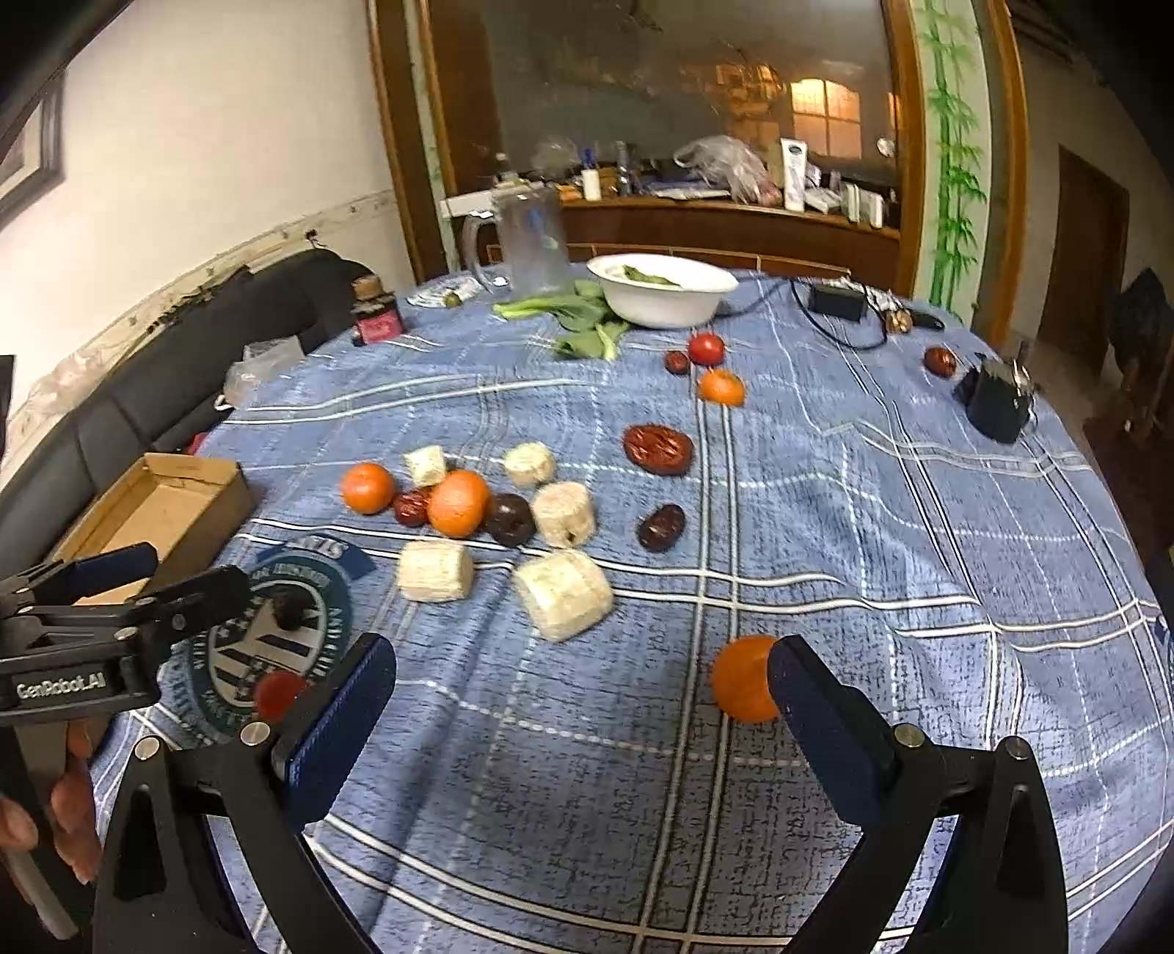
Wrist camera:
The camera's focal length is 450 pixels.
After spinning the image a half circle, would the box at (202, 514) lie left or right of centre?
Right
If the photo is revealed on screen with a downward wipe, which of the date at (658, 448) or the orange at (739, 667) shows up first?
The date
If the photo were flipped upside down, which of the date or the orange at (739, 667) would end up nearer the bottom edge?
The date
